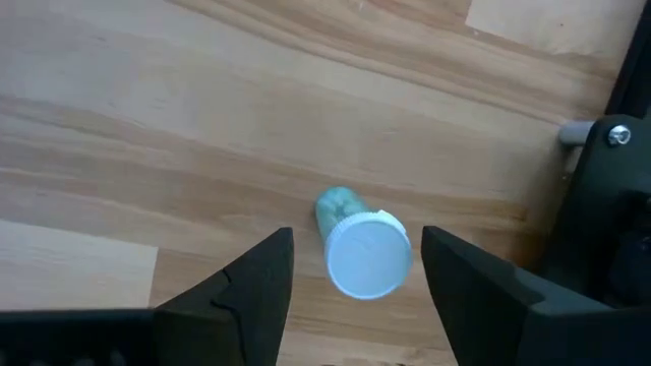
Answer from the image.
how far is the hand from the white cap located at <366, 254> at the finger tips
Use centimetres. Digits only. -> 1.1
